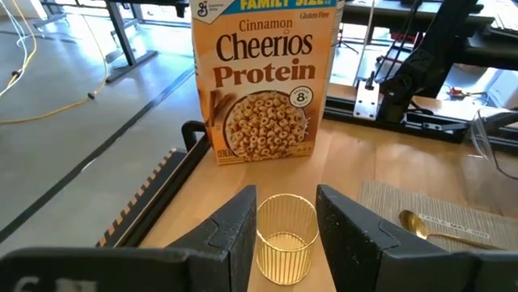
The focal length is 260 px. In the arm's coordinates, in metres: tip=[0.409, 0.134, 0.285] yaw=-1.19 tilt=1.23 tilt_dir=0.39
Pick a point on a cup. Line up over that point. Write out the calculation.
Cup: pixel (285, 242)
Spot straight below the gripper: below the image
Offset right in the image ≈ 0.020 m
Offset up in the image ≈ 0.144 m
Image right, in the arm's axes = (cos(yaw), sin(yaw)) = (cos(-1.19), sin(-1.19)) = (0.372, -0.928)
Image up, in the arm's axes = (-sin(yaw), cos(yaw)) = (0.928, 0.372)
Move = offset right × image right + offset up × image up = 0.020 × (0.372, -0.928) + 0.144 × (0.928, 0.372) = (0.141, 0.035) m
Goal = tip + move = (0.409, 0.134) + (0.141, 0.035) = (0.550, 0.169) m
Distance to move = √(0.141² + 0.035²) = 0.145 m
Lined up to begin with (within 0.02 m)? 0.145 ≥ 0.02, so no
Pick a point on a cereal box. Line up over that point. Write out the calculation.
Cereal box: pixel (263, 77)
Spot straight below the gripper: below the image
Offset right in the image ≈ -0.009 m
Offset up in the image ≈ 0.334 m
Image right, in the arm's axes = (cos(yaw), sin(yaw)) = (cos(-1.19), sin(-1.19)) = (0.372, -0.928)
Image up, in the arm's axes = (-sin(yaw), cos(yaw)) = (0.928, 0.372)
Move = offset right × image right + offset up × image up = -0.009 × (0.372, -0.928) + 0.334 × (0.928, 0.372) = (0.307, 0.133) m
Goal = tip + move = (0.409, 0.134) + (0.307, 0.133) = (0.716, 0.267) m
Distance to move = √(0.307² + 0.133²) = 0.335 m
Lined up to begin with (within 0.02 m)? 0.335 ≥ 0.02, so no
